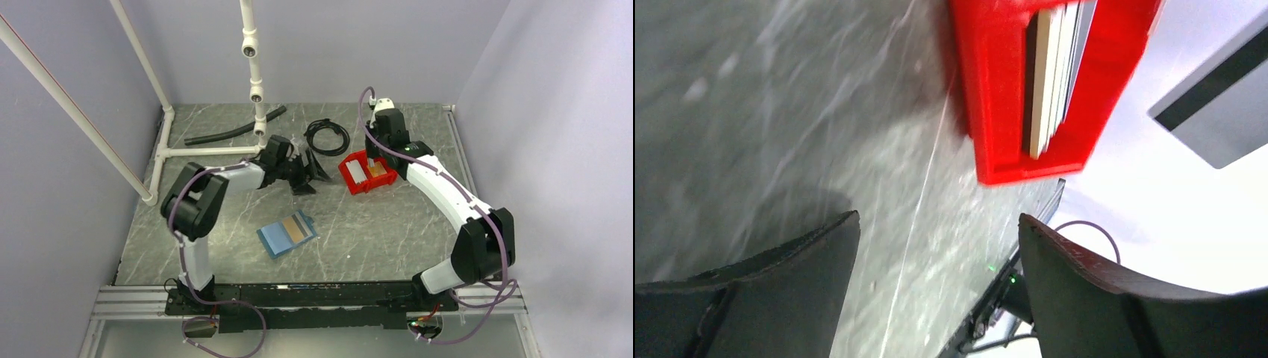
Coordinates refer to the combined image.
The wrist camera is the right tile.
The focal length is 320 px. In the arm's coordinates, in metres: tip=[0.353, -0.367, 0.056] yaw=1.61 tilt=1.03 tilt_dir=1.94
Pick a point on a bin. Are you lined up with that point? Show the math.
Bin: pixel (986, 89)
Where the gripper would land, going straight down: (876, 191)
Error right in the picture ≈ 0.044 m
Error up in the picture ≈ 0.048 m
Picture right, in the arm's axes = (cos(yaw), sin(yaw)) = (cos(1.61), sin(1.61)) = (-0.039, 0.999)
Picture up, in the arm's axes = (-sin(yaw), cos(yaw)) = (-0.999, -0.039)
Move = error right · picture right + error up · picture up = 0.044 · (-0.039, 0.999) + 0.048 · (-0.999, -0.039) = (-0.050, 0.042) m
Goal = tip + move = (0.353, -0.367) + (-0.050, 0.042) = (0.303, -0.325) m
Distance to move = √((-0.050)² + 0.042²) = 0.065 m
Lined up (within 0.02 m)? 0.065 ≥ 0.02, so no
